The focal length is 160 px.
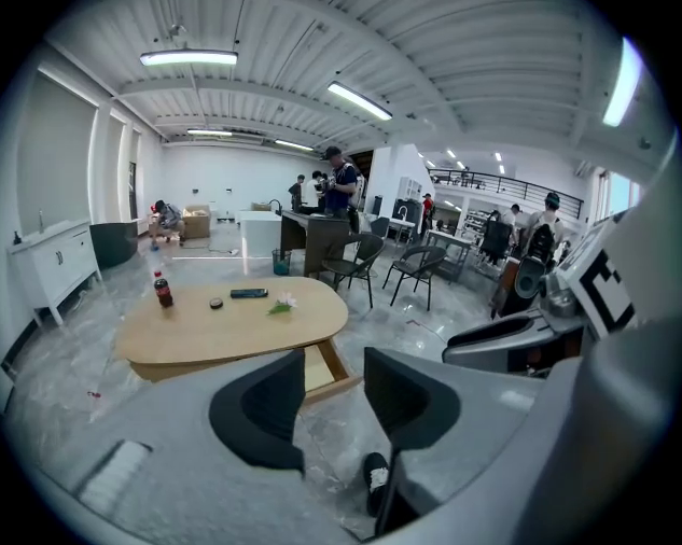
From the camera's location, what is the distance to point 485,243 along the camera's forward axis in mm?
2500

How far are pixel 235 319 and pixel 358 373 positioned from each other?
2.528 ft

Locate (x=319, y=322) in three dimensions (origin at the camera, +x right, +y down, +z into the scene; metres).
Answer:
(-0.087, 0.204, 0.644)

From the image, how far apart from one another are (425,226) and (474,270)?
78.25 inches

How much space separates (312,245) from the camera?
1514 millimetres

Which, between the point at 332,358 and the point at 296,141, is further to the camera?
the point at 296,141

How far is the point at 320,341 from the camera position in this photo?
0.64m

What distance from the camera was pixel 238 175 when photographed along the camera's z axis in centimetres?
387.4

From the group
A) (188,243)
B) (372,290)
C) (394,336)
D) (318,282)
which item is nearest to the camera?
(318,282)

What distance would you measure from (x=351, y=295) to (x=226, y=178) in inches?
195.49

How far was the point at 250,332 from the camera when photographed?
0.52 m

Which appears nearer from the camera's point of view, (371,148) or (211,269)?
(211,269)

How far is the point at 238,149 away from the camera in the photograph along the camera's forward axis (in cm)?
355.6

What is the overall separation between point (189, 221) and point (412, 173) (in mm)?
6183

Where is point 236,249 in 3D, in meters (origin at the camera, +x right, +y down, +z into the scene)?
(-1.759, -0.391, 2.452)

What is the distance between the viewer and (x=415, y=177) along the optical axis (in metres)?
4.74

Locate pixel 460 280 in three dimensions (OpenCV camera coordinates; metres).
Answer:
(2.309, 0.159, 2.764)

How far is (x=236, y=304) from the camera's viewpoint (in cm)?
63.3

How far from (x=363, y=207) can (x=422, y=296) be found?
3502 mm

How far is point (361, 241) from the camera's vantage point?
161.1 cm

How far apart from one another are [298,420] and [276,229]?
7.413 ft

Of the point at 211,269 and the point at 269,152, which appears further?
the point at 269,152

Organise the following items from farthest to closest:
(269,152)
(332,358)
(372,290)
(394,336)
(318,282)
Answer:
(269,152), (372,290), (394,336), (318,282), (332,358)
